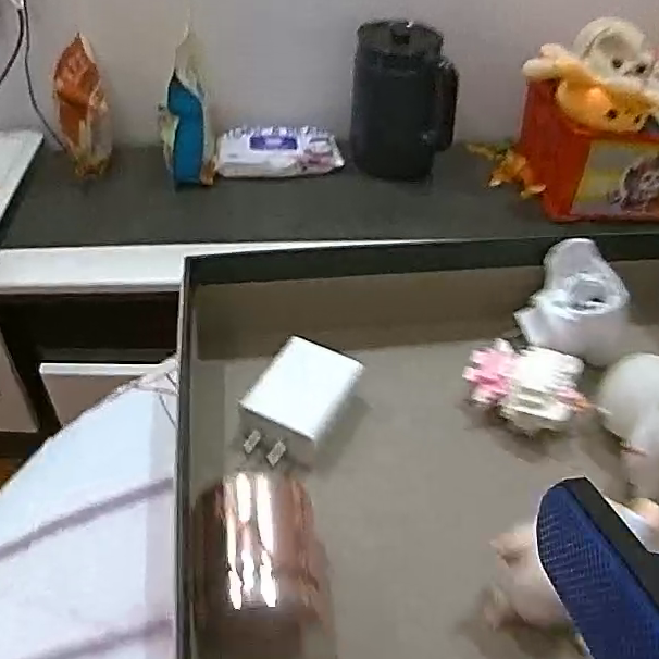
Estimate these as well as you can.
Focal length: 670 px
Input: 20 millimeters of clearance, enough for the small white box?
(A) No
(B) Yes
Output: (A)
